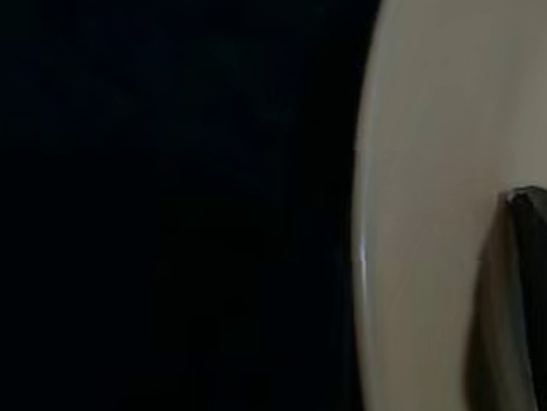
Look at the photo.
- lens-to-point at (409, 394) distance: 8.8 cm.
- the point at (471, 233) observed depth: 9.9 cm.
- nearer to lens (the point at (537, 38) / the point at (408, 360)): The point at (408, 360).
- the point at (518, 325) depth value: 10.2 cm.
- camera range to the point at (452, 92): 9.9 cm.
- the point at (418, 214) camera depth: 9.2 cm.
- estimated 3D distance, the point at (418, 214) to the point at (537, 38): 4.8 cm.
